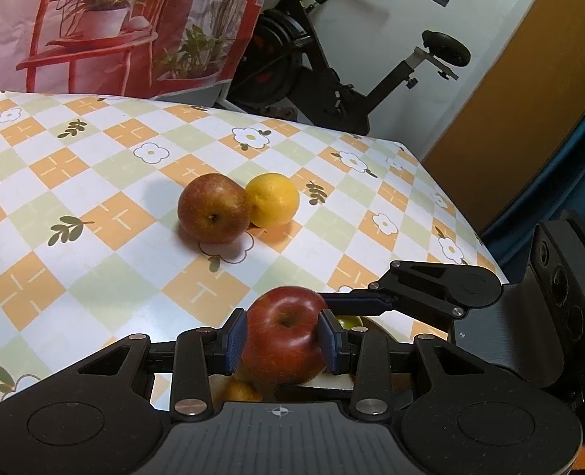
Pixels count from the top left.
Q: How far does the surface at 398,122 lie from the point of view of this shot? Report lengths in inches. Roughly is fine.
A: 55in
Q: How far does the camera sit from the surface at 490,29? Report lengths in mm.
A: 932mm
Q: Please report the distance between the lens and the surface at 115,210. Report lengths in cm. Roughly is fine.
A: 26cm
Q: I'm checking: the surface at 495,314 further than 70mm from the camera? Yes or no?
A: yes
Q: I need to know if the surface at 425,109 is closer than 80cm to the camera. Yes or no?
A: no
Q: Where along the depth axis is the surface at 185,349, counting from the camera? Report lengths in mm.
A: 86mm
